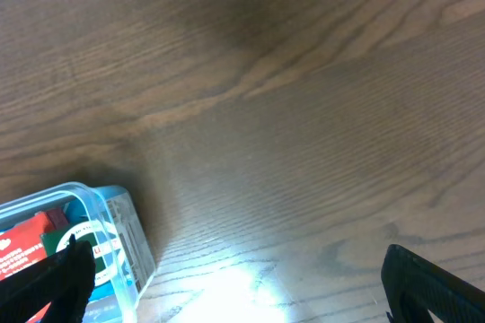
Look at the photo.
Horizontally, the container at column 101, row 203 is offset from the gripper to the left.
The forward offset of the container at column 101, row 203 from the gripper's fingertips along the gripper's pointing direction is 5.5 inches.
